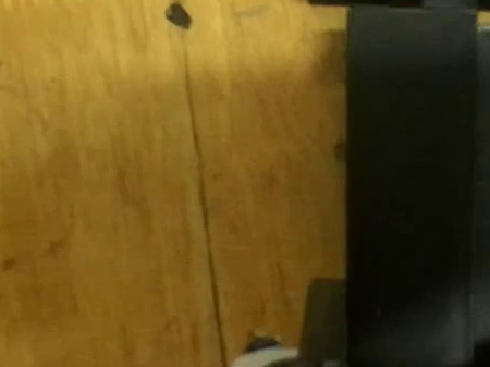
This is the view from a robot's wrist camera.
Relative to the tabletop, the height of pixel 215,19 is 0 millimeters.
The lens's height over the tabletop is 178 millimeters.
